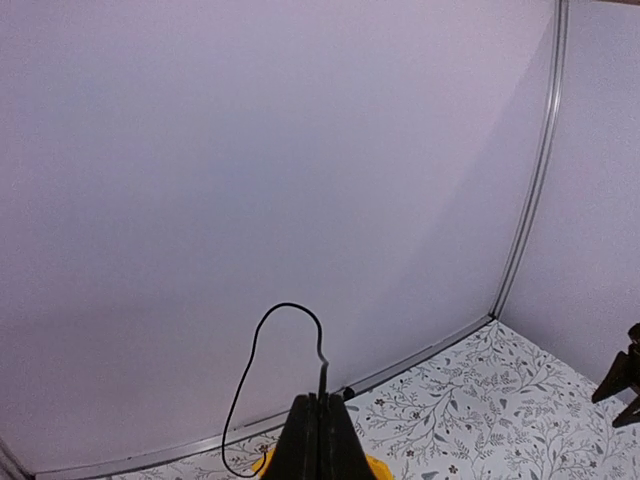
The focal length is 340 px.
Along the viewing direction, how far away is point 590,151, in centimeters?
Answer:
64.1 centimeters
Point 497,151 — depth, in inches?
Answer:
24.8 inches
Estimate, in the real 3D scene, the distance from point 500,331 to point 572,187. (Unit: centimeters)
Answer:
43.3 centimeters
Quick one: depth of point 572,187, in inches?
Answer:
27.5 inches
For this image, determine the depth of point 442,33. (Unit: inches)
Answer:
17.3 inches
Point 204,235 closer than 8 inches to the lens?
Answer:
no
